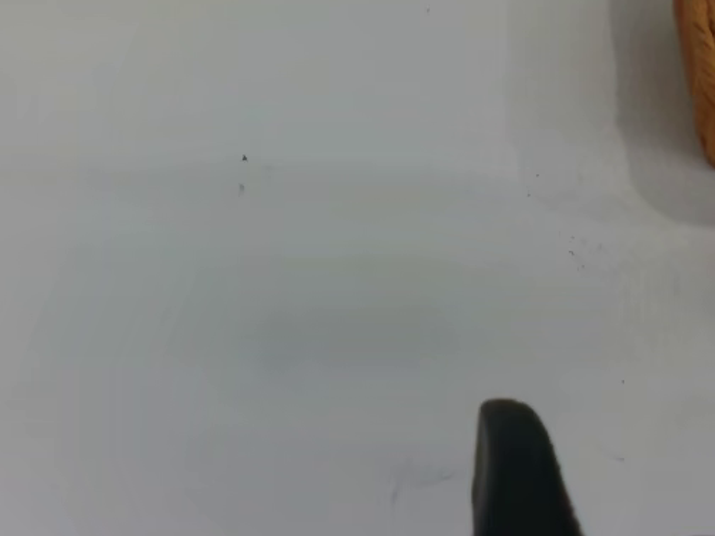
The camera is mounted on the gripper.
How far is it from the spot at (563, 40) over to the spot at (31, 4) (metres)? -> Roughly 0.344 metres
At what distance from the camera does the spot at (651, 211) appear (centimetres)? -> Roughly 49.6 centimetres
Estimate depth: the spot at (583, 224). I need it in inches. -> Roughly 19.4 inches
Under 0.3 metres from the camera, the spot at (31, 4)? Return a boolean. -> False
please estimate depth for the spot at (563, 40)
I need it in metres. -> Roughly 0.556 metres
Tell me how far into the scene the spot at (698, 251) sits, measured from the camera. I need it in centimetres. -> Roughly 48.5 centimetres
